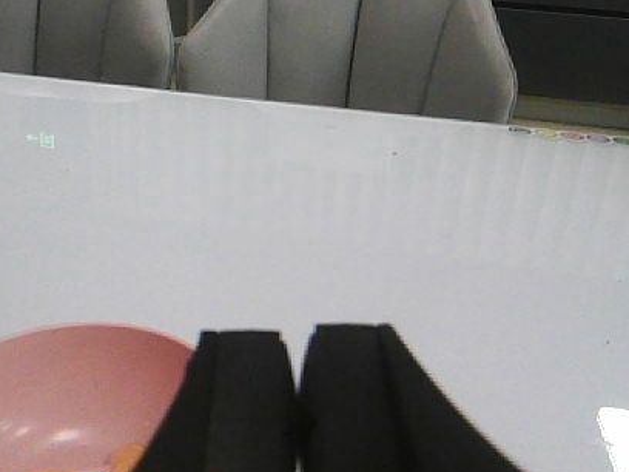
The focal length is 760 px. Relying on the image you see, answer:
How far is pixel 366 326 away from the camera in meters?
0.119

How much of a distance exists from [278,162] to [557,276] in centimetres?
27.5

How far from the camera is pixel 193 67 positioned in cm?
106.8

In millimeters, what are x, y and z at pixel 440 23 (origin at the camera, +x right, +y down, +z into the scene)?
(182, -307, 1090)

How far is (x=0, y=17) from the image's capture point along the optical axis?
1.162m

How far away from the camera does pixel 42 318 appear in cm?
46.0

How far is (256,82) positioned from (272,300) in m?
0.693

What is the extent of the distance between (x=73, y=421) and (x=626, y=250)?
446 mm

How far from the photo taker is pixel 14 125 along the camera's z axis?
2.442 ft

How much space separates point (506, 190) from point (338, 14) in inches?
21.59

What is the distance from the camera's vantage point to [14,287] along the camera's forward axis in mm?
488

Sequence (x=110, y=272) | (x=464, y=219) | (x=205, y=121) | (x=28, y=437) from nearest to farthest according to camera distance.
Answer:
(x=28, y=437) → (x=110, y=272) → (x=464, y=219) → (x=205, y=121)

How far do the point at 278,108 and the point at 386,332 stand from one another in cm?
76.4

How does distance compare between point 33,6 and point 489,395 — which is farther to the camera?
point 33,6

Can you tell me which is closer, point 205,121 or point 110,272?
point 110,272

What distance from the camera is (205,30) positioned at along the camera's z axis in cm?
107.7

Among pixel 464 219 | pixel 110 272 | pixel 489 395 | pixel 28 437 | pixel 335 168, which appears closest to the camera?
pixel 28 437

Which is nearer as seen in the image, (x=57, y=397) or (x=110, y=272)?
(x=57, y=397)

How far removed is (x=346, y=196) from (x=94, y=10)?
2.226 ft

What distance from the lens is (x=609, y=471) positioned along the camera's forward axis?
394 mm

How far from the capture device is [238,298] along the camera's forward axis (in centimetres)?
49.9

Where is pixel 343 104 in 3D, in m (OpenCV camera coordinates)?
(0.045, -0.205, 1.173)

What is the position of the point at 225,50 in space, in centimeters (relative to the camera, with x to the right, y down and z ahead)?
(-13.0, -27.3, 109.3)
